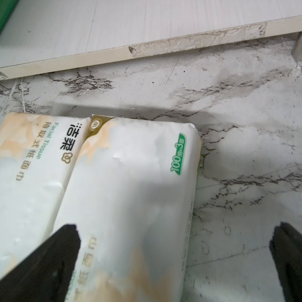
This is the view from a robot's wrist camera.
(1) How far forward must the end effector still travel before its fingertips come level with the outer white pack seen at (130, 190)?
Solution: The outer white pack seen at (130, 190) is 1.6 in ahead.
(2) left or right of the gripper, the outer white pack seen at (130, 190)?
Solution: Left, no doubt.
